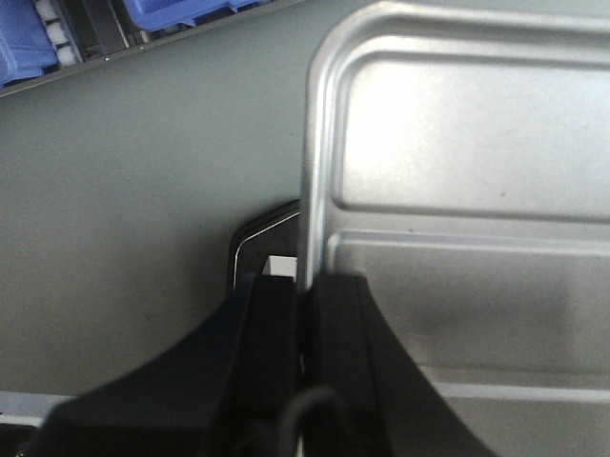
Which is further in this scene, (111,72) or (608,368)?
(111,72)

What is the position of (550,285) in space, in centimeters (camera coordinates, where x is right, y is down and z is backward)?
(7.5, 2.3, -14.0)

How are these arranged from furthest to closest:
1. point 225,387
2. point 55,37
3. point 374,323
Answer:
point 55,37 → point 374,323 → point 225,387

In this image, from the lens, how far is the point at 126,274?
1065mm

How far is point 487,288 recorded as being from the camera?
140 mm

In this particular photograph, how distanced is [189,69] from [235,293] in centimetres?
87.1

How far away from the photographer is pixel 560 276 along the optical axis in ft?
0.457

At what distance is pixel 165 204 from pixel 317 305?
0.855m

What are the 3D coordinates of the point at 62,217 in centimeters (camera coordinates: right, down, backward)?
(-48.6, 2.2, -99.4)

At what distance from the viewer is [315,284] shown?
113mm

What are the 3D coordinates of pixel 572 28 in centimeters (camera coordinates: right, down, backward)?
(6.7, -4.3, -11.5)

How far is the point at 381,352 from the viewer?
0.086m

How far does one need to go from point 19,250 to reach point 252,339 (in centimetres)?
120.5

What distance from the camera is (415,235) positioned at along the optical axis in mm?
135

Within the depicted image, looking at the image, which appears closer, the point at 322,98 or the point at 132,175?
the point at 322,98

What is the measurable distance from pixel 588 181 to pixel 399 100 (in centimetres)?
5.8

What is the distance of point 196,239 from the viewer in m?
0.935

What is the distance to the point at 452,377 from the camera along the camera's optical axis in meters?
0.150

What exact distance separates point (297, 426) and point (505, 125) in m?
0.096

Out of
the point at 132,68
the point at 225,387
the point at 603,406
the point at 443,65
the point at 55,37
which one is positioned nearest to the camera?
the point at 225,387

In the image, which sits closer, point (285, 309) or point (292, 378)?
point (292, 378)

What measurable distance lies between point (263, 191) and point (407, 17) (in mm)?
810

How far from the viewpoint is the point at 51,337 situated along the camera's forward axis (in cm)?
124.0
